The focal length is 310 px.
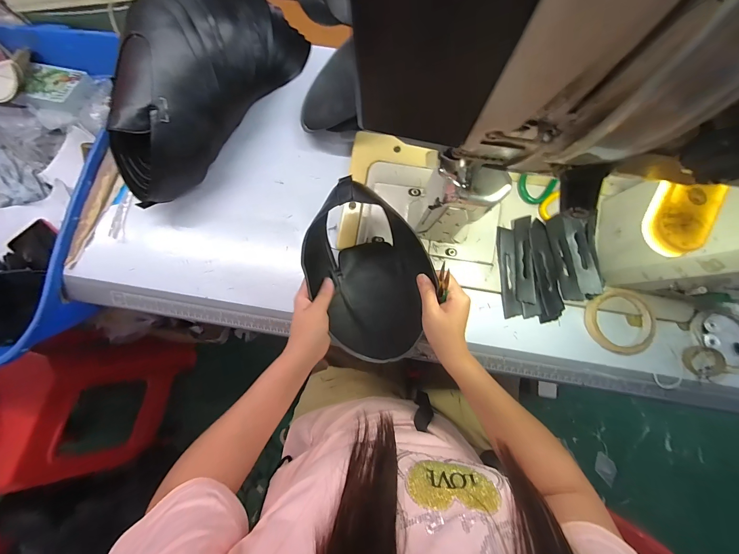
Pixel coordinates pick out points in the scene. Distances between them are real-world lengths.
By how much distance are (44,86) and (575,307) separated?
42.27 inches

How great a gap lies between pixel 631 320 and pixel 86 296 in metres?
0.84

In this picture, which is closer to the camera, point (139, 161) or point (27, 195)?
point (139, 161)

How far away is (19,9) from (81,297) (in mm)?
579

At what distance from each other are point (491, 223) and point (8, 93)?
0.94m

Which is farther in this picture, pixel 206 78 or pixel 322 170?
pixel 322 170

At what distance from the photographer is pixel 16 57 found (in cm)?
63.7

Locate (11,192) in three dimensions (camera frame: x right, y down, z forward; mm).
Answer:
(-732, -173, 638)

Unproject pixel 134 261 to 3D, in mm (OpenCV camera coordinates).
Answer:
(-369, -24, 488)

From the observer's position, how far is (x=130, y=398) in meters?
1.07

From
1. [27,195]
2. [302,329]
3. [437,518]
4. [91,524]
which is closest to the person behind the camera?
[437,518]

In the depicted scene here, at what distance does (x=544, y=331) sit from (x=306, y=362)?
344mm

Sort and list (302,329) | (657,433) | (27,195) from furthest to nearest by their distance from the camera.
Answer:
(657,433) → (27,195) → (302,329)

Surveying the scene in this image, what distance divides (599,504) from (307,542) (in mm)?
339

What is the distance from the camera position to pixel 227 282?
1.576 ft

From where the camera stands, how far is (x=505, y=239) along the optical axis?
18.58 inches

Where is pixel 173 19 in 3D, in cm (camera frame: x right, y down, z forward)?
(-25.9, -34.2, 41.3)

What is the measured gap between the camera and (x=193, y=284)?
47.8 centimetres

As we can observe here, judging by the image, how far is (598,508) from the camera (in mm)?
348

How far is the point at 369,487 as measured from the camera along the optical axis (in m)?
0.25

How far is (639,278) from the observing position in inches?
15.69

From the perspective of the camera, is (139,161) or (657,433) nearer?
(139,161)

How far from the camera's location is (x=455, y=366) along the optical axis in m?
0.39
